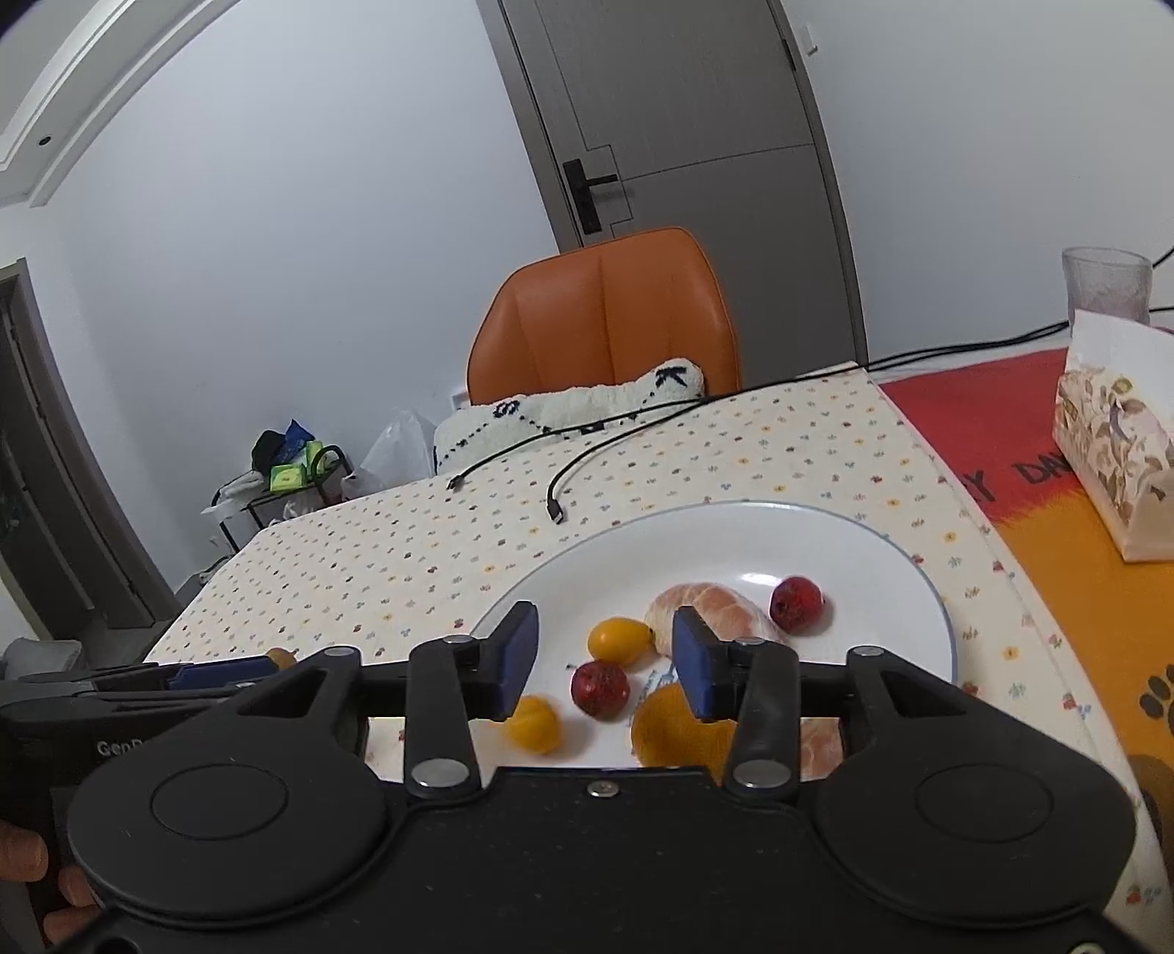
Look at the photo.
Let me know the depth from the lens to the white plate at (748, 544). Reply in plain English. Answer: 268 mm from the camera.
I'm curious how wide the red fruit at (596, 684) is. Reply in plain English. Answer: Close to 25 mm.
